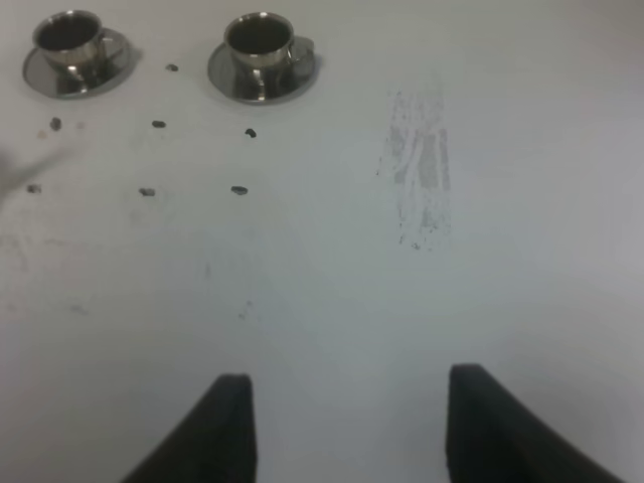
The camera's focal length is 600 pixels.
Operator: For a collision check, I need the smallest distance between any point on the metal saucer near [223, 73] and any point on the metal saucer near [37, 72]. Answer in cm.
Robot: 7.0 cm
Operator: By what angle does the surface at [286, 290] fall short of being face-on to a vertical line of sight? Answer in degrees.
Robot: 0 deg
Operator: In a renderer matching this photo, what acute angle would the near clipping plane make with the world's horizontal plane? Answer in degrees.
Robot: 36 deg
